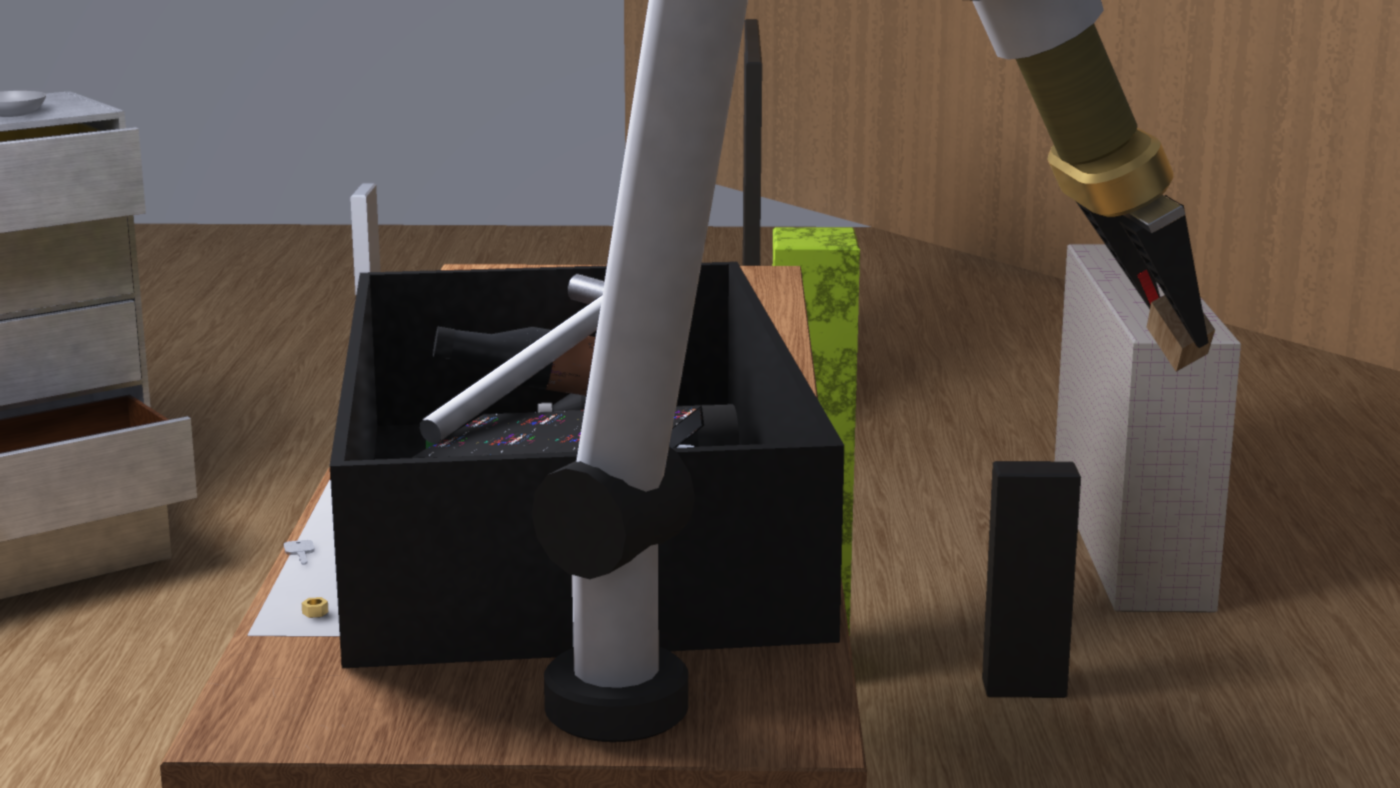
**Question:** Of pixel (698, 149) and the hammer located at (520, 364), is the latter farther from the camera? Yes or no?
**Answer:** yes

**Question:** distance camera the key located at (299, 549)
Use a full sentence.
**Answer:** The key located at (299, 549) appears at a camera distance of 1.80 m.

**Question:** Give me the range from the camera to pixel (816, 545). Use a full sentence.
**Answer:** Pixel (816, 545) lies at roughly 1.59 m from the camera.

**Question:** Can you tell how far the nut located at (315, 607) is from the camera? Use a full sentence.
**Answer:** The camera depth at the nut located at (315, 607) is 1.66 m.

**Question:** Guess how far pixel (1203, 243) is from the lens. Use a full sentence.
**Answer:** The estimated depth of pixel (1203, 243) from the camera is 5.29 m.

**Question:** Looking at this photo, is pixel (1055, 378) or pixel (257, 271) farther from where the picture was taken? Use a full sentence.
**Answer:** Of pixel (1055, 378) and pixel (257, 271), the more remote from the camera is pixel (257, 271).

